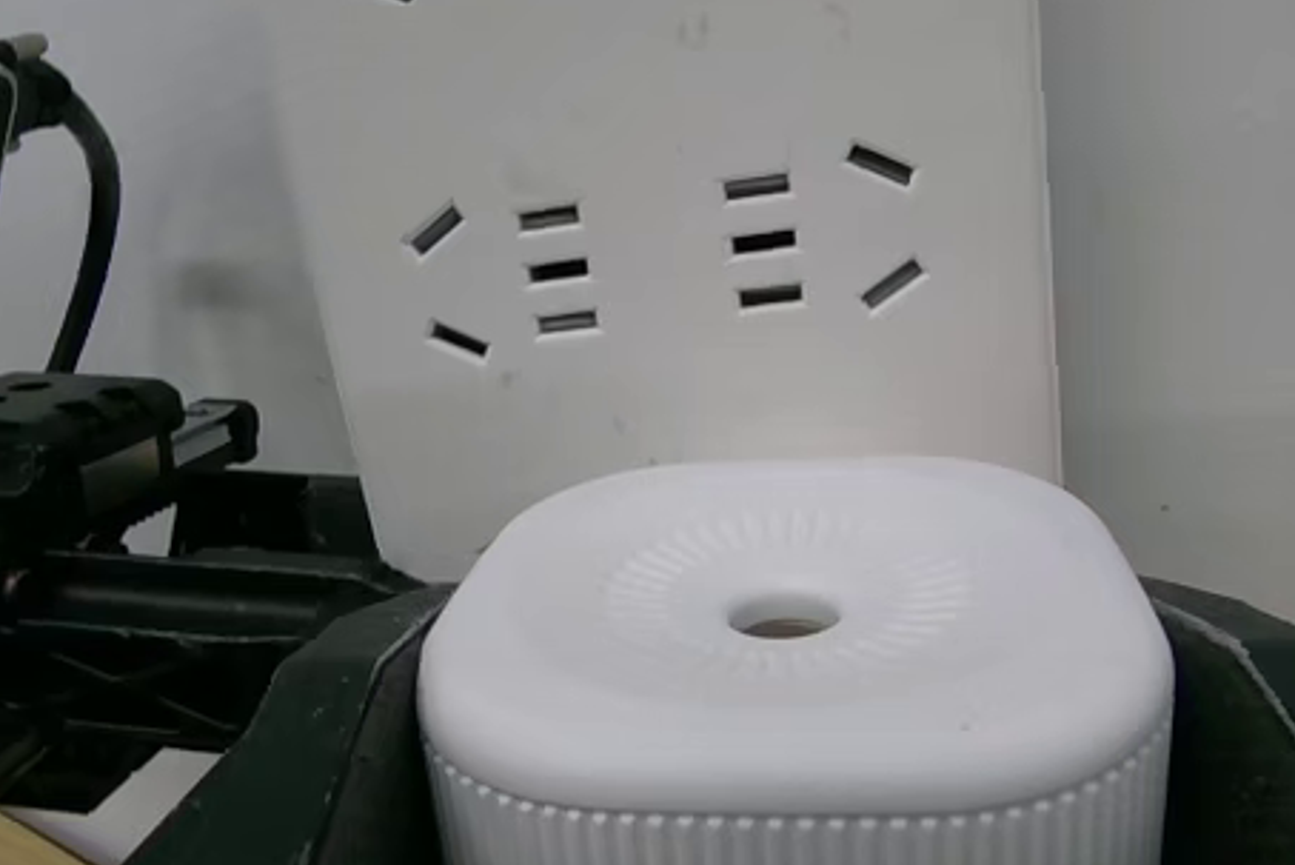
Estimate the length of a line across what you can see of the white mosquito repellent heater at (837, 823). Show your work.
True size: about 4.9 cm
Edge pixels: (440, 823), (1162, 823)
Size in pixels = 1162 - 440 = 722 px
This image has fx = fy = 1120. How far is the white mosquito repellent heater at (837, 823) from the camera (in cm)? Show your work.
Depth = focal length * true size / size in pixels = 1120 * 4.9 / 722 = 7.6 cm
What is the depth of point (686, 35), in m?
0.11
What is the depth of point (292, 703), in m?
0.07
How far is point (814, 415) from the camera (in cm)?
11.9
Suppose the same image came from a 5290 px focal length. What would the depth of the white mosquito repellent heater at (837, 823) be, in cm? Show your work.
Depth = focal length * true size / size in pixels = 5290 * 4.9 / 722 = 35.9 cm
